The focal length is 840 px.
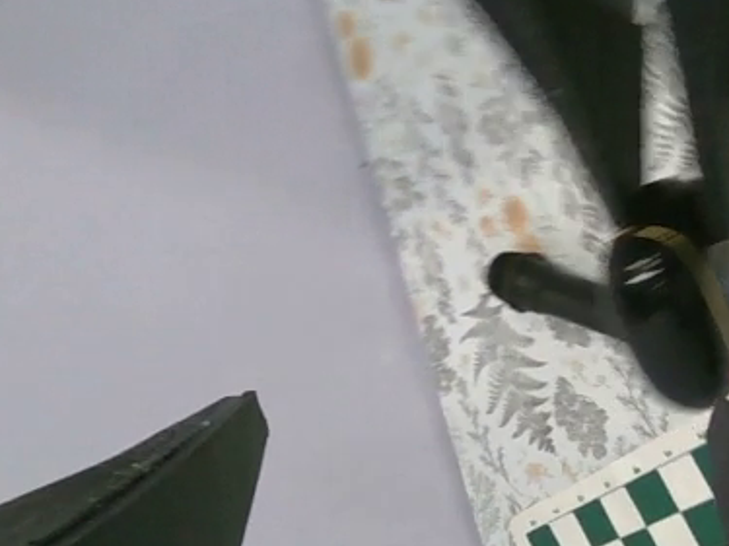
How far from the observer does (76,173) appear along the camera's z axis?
72.9 cm

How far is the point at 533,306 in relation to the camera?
65.2cm

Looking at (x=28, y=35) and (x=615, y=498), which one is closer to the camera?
(x=615, y=498)

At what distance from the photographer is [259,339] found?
0.767 meters

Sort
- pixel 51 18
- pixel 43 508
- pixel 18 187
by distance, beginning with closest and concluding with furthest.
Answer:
pixel 43 508
pixel 18 187
pixel 51 18

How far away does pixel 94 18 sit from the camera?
77.3cm

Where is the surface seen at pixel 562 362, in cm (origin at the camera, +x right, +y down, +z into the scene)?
(16.7, 7.5, 68.5)

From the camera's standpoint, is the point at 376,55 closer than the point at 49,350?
No

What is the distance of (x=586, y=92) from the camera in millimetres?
181

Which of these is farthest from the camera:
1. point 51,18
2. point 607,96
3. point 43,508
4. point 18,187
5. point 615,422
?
point 51,18

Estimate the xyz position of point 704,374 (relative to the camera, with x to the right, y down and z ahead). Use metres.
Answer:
(0.081, 0.024, 0.188)

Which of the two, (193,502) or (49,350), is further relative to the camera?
(49,350)

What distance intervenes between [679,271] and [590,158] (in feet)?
0.110

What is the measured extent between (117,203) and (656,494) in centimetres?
50.1

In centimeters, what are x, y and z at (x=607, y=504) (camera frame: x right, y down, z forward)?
(20.2, 19.2, 66.5)

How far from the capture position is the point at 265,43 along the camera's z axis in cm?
85.6

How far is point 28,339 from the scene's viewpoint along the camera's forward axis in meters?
0.676

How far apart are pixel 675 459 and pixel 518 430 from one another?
17.2 centimetres

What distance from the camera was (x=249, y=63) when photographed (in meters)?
0.842

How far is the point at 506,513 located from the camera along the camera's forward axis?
0.777 m

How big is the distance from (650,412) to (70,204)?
491 millimetres

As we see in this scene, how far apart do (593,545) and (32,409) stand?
1.512 feet

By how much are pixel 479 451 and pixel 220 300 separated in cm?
28.0
